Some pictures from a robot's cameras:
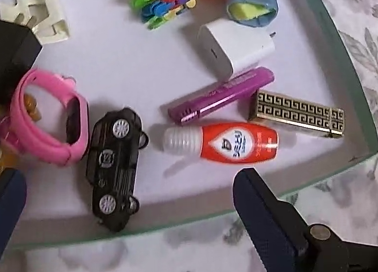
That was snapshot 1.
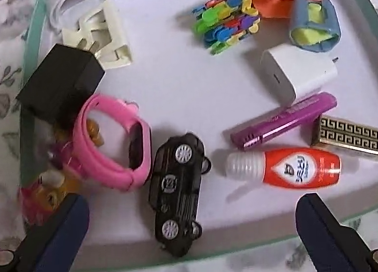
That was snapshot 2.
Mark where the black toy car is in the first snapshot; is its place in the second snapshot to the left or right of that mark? right
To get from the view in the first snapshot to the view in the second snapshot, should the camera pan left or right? left
